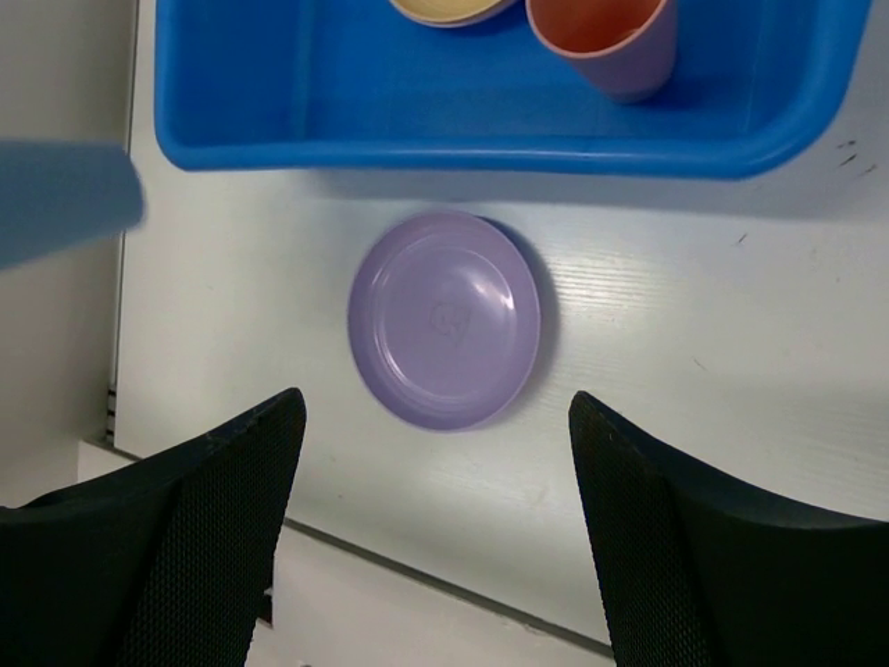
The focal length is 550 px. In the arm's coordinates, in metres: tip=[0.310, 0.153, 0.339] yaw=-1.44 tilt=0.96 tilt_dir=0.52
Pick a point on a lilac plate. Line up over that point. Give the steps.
Lilac plate: pixel (442, 302)
Going straight down, the gripper lands at: (645, 352)
Offset right in the image ≈ -0.181 m
Offset up in the image ≈ 0.041 m
Image right, in the arm's axes = (cos(yaw), sin(yaw)) = (cos(-1.44), sin(-1.44)) = (0.130, -0.991)
Image up, in the arm's axes = (-sin(yaw), cos(yaw)) = (0.991, 0.130)
Move = offset right * image right + offset up * image up = -0.181 * (0.130, -0.991) + 0.041 * (0.991, 0.130) = (0.017, 0.185) m
New position = tip + move = (0.310, 0.153) + (0.017, 0.185) = (0.327, 0.338) m
Distance to move = sqrt(0.017^2 + 0.185^2) = 0.186 m
Lined up already (within 0.02 m)? 0.186 >= 0.02, so no
